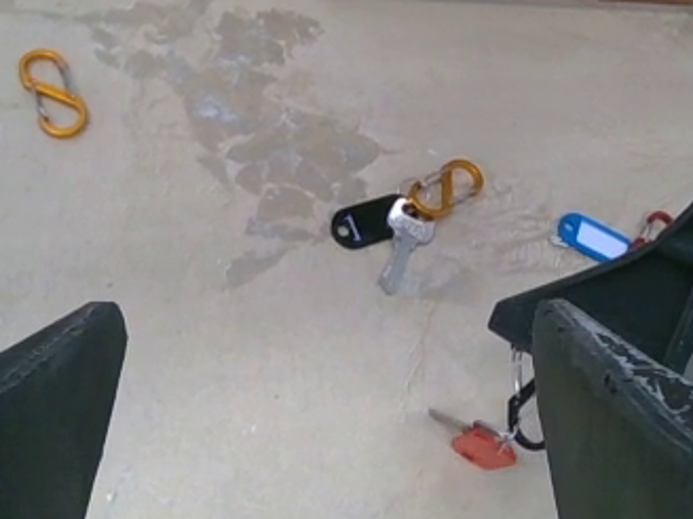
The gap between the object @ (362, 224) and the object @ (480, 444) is 85 millimeters.
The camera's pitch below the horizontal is 61°.
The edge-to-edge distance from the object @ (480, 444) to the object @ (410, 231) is 59 millimeters.
